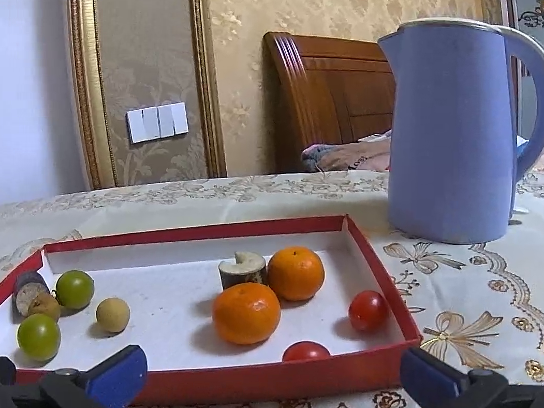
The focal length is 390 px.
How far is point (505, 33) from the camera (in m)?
0.304
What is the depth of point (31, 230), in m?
0.521
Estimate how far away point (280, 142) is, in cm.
128.2
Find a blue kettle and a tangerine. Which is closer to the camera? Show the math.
Blue kettle: pixel (458, 165), depth: about 34.5 cm
Tangerine: pixel (245, 310), depth: about 23.6 cm
Comparison: 23.6 < 34.5
Closer to the camera: tangerine
